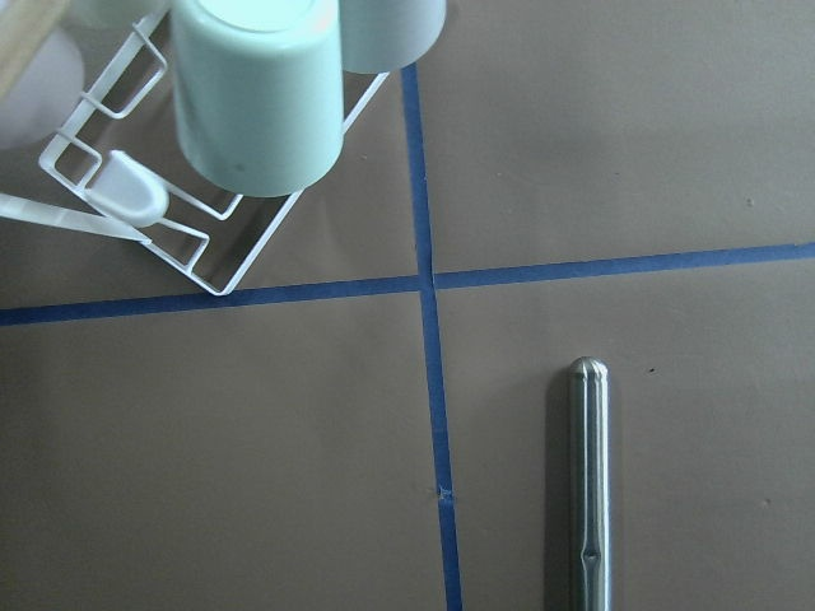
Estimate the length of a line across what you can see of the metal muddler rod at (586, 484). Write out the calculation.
Physical size ≈ 2.2 cm
Endpoints: (572, 484), (609, 484)
Size in pixels = 609 − 572 = 37 px
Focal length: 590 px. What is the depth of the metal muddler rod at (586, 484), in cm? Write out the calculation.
Depth = focal length × physical size / size in pixels = 590 × 2.2 / 37 = 35.1 cm
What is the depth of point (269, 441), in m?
0.365
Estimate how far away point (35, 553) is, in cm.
36.3
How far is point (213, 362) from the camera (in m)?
0.362
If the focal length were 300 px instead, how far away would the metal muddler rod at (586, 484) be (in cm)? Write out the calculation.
Depth = focal length × physical size / size in pixels = 300 × 2.2 / 37 = 17.8 cm
